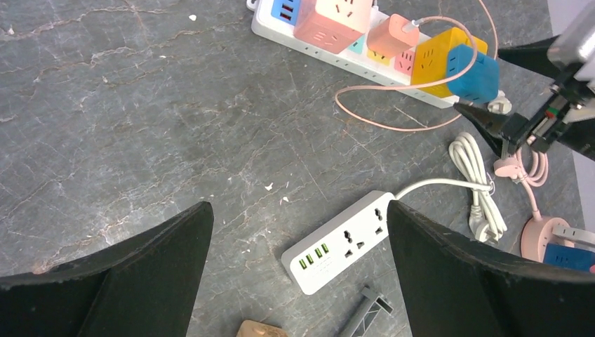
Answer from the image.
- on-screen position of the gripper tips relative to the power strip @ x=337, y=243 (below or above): above
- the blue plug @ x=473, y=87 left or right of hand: right
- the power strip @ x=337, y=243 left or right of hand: right
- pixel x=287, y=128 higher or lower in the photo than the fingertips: higher
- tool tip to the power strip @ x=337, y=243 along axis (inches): 3.0
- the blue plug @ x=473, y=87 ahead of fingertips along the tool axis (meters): 0.196
